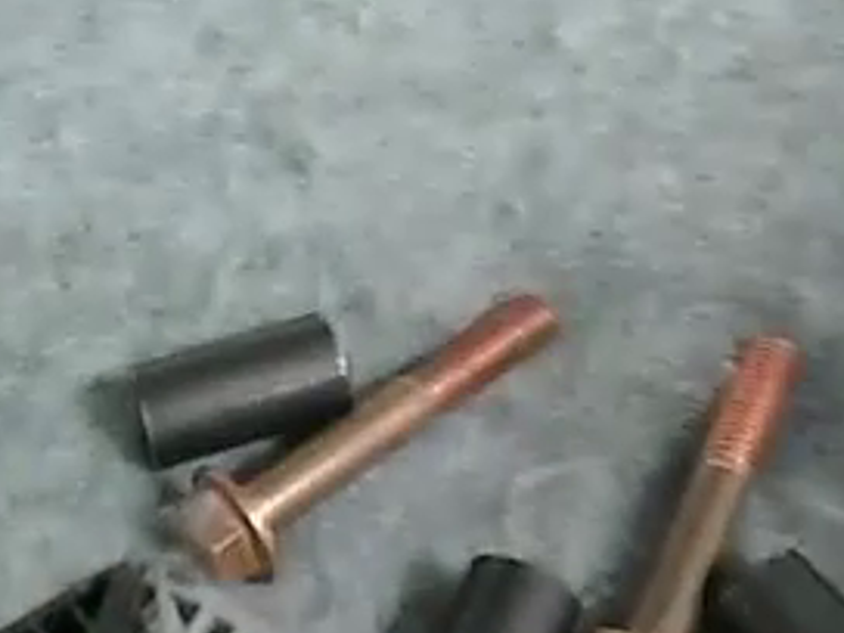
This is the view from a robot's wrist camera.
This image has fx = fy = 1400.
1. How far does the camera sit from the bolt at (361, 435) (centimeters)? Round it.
roughly 22 cm
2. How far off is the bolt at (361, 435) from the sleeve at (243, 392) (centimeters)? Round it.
roughly 2 cm
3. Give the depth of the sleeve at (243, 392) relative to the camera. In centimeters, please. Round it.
roughly 22 cm
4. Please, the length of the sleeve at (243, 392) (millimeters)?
roughly 34 mm
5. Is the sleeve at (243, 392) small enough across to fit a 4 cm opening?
yes
